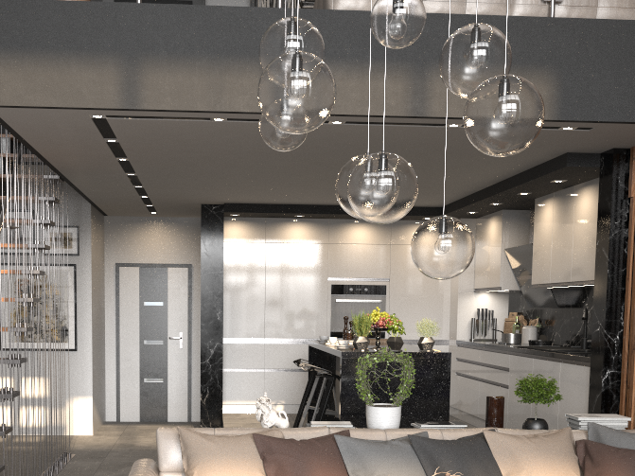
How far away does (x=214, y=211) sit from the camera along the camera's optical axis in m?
9.42

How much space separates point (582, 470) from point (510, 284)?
14.3ft

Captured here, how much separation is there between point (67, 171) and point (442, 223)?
16.1 ft

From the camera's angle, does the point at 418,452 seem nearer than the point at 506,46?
No

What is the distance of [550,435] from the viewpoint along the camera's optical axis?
4.60 m

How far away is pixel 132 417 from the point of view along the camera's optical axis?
34.2 ft

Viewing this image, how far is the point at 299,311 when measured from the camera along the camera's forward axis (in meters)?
9.79

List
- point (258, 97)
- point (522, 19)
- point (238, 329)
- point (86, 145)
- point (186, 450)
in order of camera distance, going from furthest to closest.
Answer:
1. point (238, 329)
2. point (86, 145)
3. point (522, 19)
4. point (186, 450)
5. point (258, 97)

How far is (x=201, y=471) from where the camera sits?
416 cm

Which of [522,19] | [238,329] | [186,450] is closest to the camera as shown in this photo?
[186,450]

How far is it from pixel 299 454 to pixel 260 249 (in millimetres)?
5678

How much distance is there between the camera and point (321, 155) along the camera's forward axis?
650 cm

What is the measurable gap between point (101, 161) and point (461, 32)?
4.40 meters

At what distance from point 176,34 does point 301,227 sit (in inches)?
195

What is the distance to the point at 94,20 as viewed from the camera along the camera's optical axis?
16.5 feet

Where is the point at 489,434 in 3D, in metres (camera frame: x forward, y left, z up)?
(4.51, -0.95, -1.07)

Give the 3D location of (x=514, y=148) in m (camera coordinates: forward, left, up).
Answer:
(2.62, -0.59, 0.26)

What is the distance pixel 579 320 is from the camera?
313 inches

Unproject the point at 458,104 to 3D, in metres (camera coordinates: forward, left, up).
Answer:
(5.27, -0.84, 0.78)

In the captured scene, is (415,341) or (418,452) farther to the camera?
(415,341)

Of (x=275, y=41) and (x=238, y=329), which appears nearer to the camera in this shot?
(x=275, y=41)

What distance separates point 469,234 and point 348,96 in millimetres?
2232

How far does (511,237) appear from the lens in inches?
353
